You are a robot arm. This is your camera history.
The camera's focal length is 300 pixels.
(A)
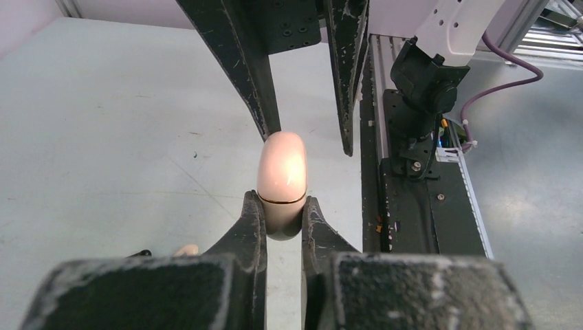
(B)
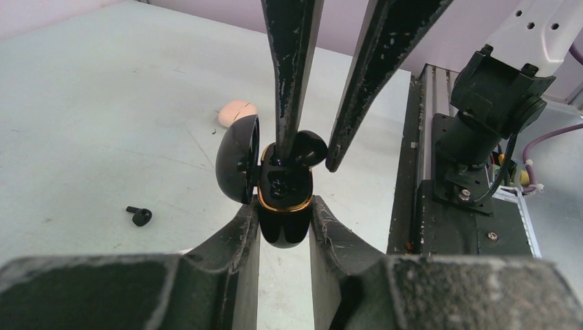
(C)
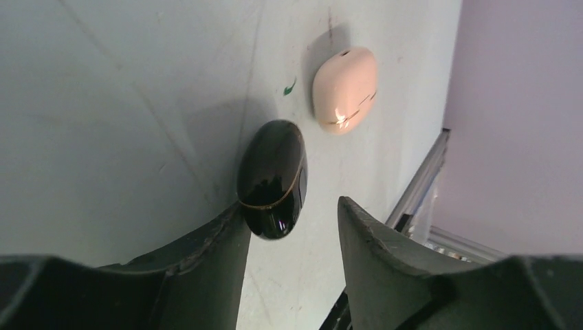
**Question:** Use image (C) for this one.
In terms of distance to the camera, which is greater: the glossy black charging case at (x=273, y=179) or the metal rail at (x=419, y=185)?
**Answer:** metal rail

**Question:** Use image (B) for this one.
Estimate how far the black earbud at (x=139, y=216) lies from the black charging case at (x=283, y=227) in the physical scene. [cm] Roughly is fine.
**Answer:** 23

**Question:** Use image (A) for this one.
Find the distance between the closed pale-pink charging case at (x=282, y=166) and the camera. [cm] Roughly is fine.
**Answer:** 13

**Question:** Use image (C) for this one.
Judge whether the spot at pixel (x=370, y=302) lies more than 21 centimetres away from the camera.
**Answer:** No

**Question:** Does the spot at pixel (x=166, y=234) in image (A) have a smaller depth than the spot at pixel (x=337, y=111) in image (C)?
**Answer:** No

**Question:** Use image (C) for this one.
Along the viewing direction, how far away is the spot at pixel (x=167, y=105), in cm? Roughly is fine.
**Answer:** 10

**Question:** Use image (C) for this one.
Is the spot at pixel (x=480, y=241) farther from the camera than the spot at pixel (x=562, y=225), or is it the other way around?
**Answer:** spot at pixel (x=480, y=241)

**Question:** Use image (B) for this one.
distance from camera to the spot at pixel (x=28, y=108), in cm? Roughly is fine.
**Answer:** 40

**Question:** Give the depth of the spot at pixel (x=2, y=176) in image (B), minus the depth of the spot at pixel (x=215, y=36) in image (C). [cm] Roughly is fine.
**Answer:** 20

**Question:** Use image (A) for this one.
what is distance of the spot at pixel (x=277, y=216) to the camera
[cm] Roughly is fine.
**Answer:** 13

